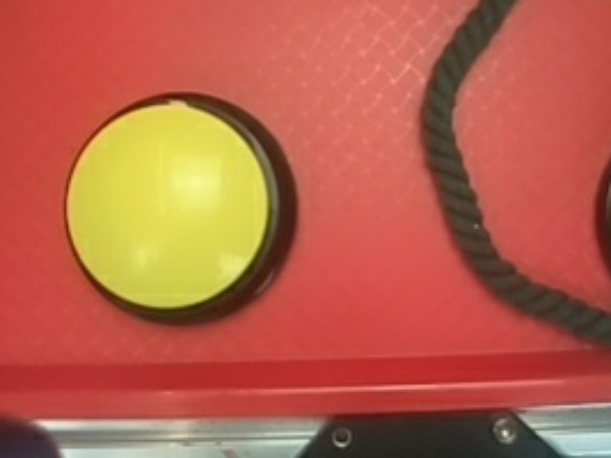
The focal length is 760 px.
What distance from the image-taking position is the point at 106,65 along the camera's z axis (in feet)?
0.994

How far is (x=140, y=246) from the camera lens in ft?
0.860

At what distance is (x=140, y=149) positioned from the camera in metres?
0.262

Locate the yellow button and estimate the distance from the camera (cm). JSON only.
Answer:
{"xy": [172, 204], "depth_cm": 26.1}

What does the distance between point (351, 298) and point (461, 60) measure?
10.4 cm

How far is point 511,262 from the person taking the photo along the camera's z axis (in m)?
0.290

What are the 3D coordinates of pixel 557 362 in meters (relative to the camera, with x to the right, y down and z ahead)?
(0.096, 0.051, 0.284)

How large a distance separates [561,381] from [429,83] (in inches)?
4.91

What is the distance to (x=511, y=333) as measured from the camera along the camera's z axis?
291 millimetres

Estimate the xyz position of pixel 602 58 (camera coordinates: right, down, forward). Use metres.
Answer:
(0.120, -0.069, 0.294)

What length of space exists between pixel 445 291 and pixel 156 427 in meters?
0.123

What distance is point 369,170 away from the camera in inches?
11.67

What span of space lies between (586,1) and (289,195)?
0.477 feet

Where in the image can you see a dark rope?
(442, 136)

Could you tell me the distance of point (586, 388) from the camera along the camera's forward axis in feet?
0.902

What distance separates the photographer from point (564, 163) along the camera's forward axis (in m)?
0.293
